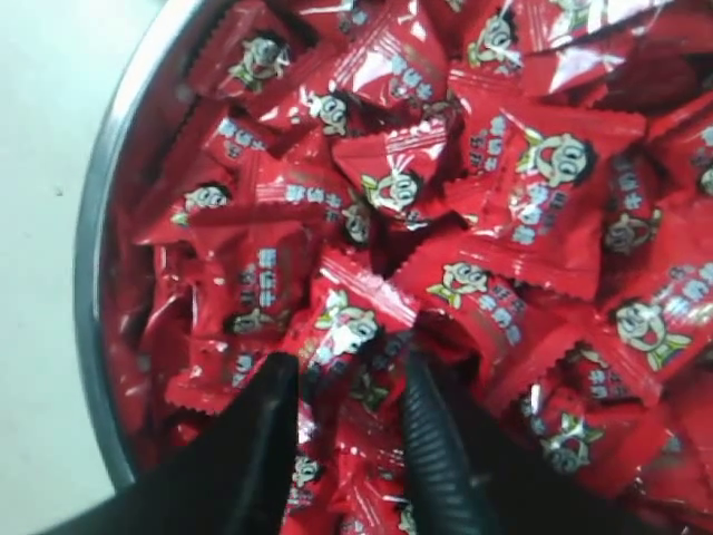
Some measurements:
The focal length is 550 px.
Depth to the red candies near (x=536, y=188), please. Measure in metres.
0.122
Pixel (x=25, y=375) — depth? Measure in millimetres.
204
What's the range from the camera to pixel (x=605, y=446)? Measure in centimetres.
12.6
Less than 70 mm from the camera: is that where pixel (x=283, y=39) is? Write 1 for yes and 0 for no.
0
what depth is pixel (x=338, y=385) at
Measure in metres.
0.129
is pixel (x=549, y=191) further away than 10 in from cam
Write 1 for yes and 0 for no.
0
